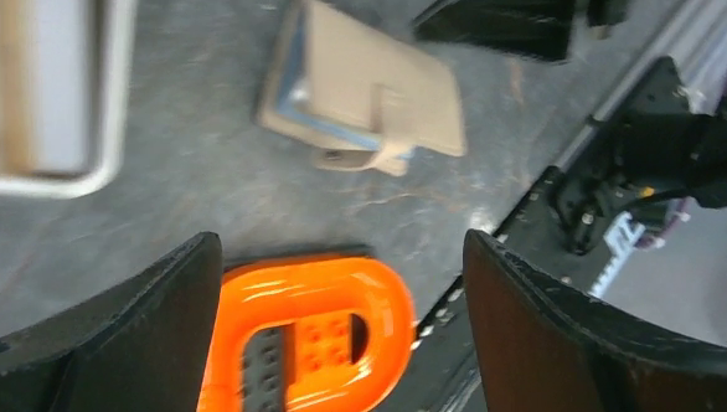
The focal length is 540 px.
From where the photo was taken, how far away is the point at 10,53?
21.0 cm

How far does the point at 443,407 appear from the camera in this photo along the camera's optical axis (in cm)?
39.5

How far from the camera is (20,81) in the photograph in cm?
20.2

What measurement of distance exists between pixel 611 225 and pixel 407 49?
0.266 metres

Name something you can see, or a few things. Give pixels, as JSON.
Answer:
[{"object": "orange ring", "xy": [309, 279]}]

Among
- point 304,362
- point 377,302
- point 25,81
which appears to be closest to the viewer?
point 25,81

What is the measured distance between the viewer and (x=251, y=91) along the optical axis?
29.3 centimetres

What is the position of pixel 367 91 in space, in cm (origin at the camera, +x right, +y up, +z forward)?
(0.2, 6.1, 28.3)

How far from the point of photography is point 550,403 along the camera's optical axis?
88 millimetres

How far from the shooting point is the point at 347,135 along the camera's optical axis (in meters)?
0.286

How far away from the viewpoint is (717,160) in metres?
0.374

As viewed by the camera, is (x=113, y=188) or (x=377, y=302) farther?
(x=377, y=302)

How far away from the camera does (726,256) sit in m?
0.597

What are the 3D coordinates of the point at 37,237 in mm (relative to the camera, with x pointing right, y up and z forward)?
(-153, -15, 246)

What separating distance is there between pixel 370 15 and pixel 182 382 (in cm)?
26.7

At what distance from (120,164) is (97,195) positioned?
1.9 cm

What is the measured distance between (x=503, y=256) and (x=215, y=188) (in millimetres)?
203

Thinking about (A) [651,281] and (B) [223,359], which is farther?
(A) [651,281]
